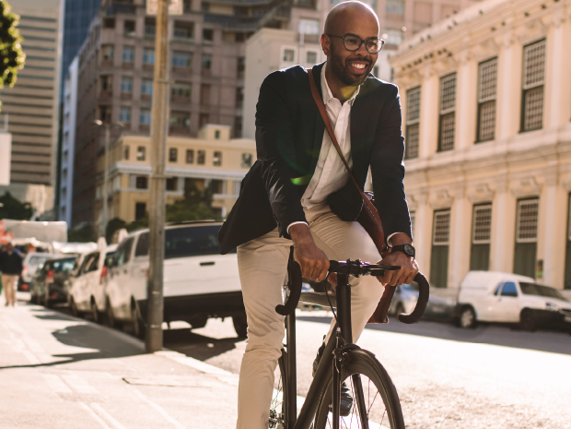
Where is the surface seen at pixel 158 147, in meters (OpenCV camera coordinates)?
(-1.58, -0.84, 12.20)

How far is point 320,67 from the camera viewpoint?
3.89 metres

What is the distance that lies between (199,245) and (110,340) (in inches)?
69.2

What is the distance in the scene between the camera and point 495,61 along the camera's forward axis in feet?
111

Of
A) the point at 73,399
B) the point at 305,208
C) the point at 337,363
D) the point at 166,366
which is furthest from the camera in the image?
the point at 166,366

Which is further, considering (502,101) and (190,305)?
(502,101)

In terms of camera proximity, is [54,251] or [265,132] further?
[54,251]

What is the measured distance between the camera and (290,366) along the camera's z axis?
3.80 meters

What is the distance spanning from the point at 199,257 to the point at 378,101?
924cm

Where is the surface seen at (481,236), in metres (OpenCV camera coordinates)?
(6.75, 0.77, 34.29)

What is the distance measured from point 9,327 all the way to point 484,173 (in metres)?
21.7

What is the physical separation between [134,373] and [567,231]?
22.7 metres

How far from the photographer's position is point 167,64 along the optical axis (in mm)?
12154

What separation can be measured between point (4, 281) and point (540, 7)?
18.4 metres

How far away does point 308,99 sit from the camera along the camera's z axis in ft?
12.3

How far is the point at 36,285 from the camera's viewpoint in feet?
97.0

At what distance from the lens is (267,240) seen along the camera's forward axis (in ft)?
12.6

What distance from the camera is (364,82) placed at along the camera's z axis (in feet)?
12.5

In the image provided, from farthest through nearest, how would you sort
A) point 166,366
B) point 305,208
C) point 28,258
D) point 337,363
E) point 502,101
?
1. point 28,258
2. point 502,101
3. point 166,366
4. point 305,208
5. point 337,363

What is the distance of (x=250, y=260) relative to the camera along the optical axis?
3.84 meters

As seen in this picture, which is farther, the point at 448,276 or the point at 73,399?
the point at 448,276

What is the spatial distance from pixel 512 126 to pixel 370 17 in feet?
97.0

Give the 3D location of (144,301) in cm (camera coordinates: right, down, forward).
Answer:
(-193, 118, 1327)
